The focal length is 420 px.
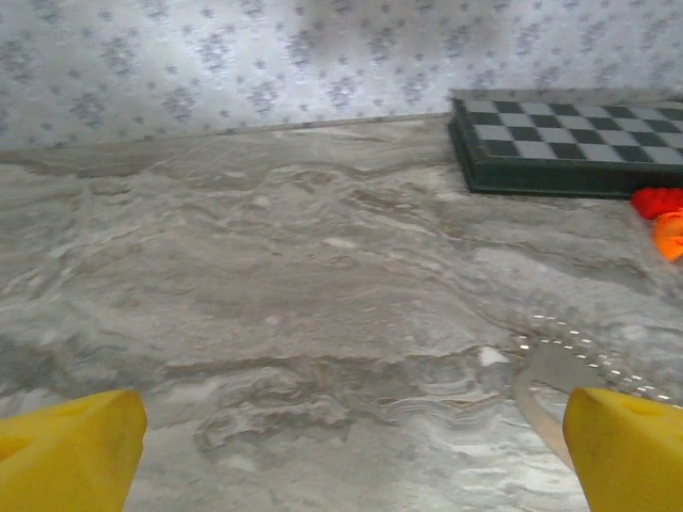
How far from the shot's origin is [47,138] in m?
0.568

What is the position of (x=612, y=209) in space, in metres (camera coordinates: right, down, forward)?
(0.308, -0.055, 0.482)

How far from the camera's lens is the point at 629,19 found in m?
0.654

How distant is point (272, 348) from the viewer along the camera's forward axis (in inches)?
12.98

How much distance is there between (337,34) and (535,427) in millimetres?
526

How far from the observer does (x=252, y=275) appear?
0.387 metres

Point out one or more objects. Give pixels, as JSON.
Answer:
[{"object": "keyring", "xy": [543, 387]}]

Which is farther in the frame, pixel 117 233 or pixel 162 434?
pixel 117 233

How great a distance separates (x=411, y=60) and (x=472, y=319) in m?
0.430

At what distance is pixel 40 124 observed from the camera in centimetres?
55.5

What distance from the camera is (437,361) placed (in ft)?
1.070

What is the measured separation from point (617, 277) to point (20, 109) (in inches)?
28.76

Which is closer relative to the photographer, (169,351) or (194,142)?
(169,351)

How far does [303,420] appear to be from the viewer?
0.288 meters

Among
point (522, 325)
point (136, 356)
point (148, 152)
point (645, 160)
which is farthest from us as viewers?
point (148, 152)

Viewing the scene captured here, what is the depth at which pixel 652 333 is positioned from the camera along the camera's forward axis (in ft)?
1.156

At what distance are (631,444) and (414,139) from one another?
55.9 cm

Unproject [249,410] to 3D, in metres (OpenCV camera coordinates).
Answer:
(-0.068, 0.107, 0.292)
